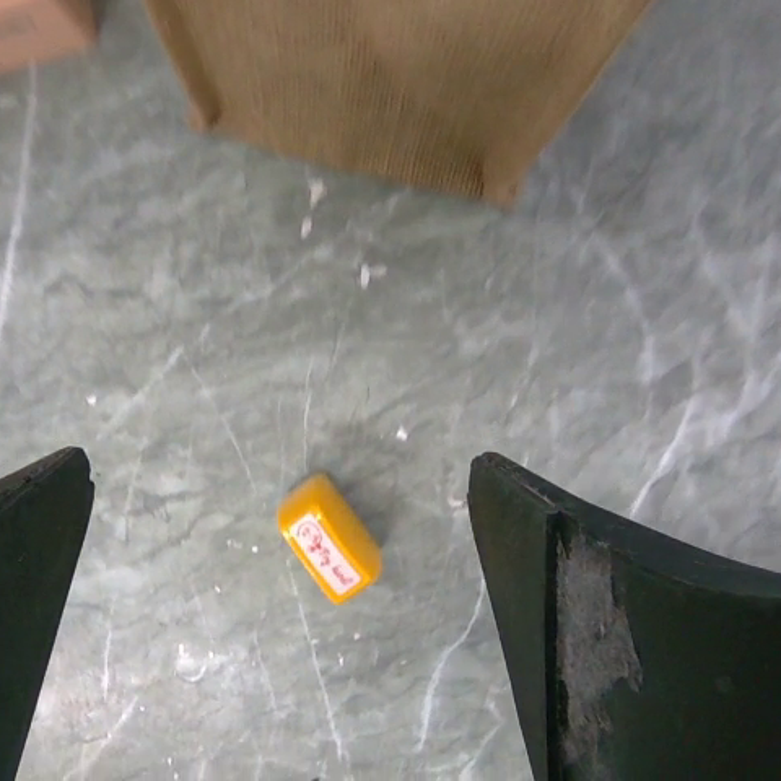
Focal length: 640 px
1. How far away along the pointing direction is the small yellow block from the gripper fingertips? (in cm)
about 2.1 cm
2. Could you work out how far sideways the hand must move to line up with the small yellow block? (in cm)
0.8 cm right
